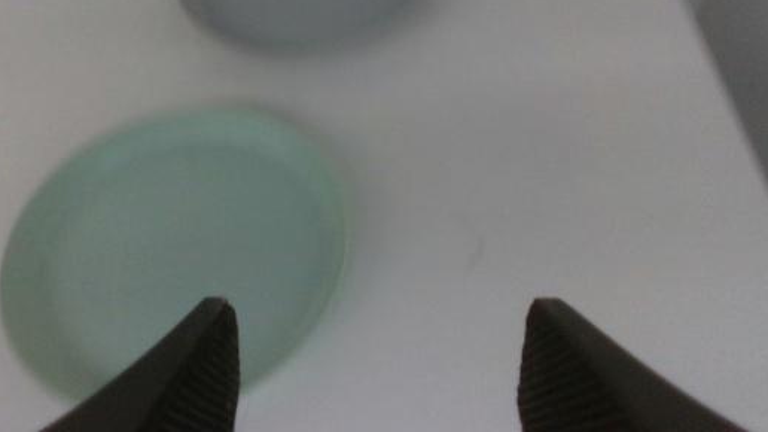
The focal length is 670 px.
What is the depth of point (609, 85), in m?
0.403
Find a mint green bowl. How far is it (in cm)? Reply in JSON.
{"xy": [189, 210], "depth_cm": 38.6}
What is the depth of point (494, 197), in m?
0.371
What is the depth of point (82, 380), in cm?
33.6
